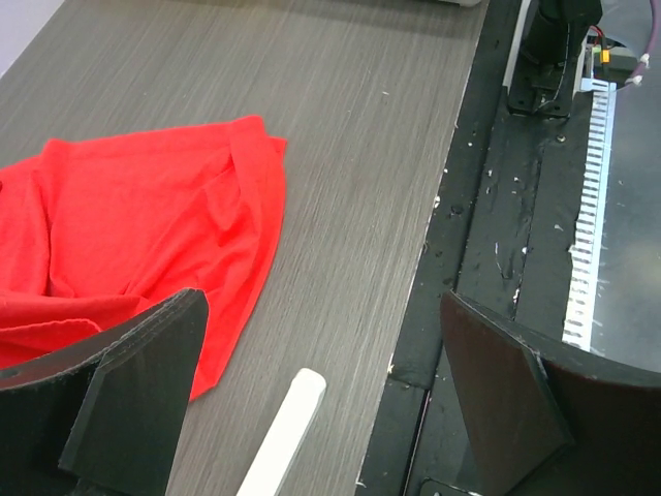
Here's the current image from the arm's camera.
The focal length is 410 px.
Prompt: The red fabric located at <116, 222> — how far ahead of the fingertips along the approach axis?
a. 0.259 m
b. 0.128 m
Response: a

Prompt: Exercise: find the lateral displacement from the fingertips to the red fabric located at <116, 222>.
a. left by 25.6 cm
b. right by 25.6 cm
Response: a

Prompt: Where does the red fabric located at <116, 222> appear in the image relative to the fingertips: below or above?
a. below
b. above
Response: b

